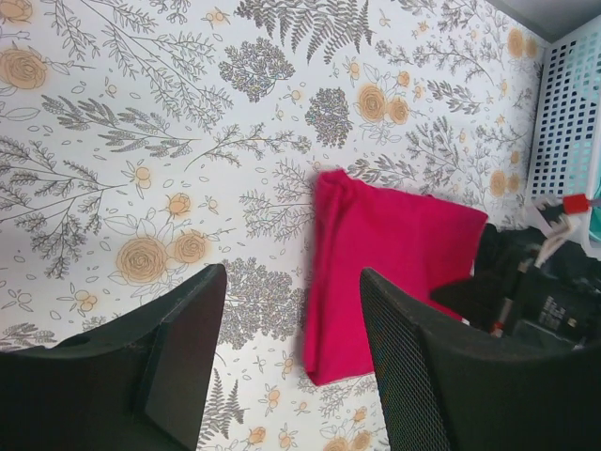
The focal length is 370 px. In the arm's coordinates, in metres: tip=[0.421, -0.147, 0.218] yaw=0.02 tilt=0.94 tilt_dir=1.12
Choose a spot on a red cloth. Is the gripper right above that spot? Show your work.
Red cloth: at (420, 240)
Spot straight below the gripper: (171, 235)
Gap right in the image ≈ 0.291 m
Gap up in the image ≈ -0.017 m
Image right, in the arm's axes = (cos(yaw), sin(yaw)) = (cos(0.02), sin(0.02)) = (1.000, 0.020)
Image up, in the arm's axes = (-sin(yaw), cos(yaw)) = (-0.020, 1.000)
Move = gap right · image right + gap up · image up = 0.291 · (1.000, 0.020) + (-0.017) · (-0.020, 1.000) = (0.291, -0.011) m
Goal = tip + move = (0.421, -0.147) + (0.291, -0.011) = (0.712, -0.158) m
Distance to move = √(0.291² + (-0.011)²) = 0.291 m
Lined up (within 0.02 m)? 0.291 ≥ 0.02, so no
